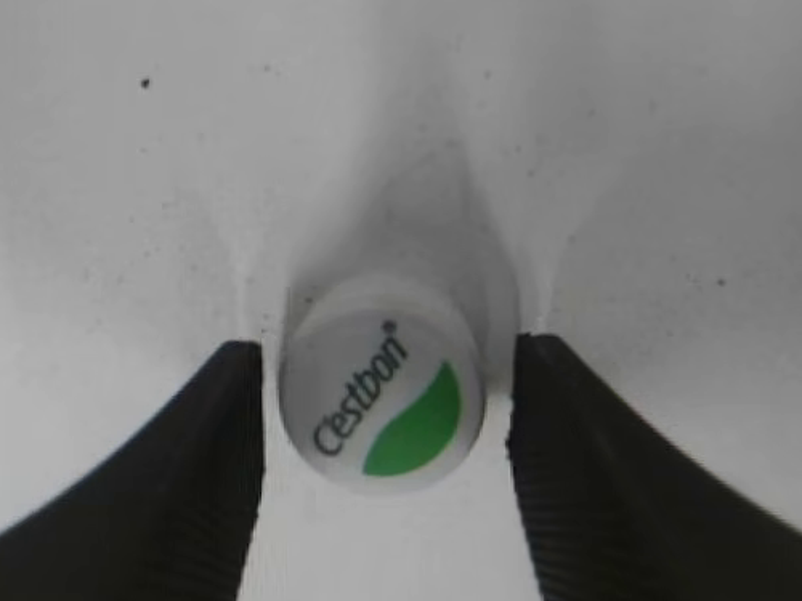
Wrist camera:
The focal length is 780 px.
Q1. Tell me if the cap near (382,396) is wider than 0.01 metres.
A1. yep

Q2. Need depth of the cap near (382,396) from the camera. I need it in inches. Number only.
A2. 4.4

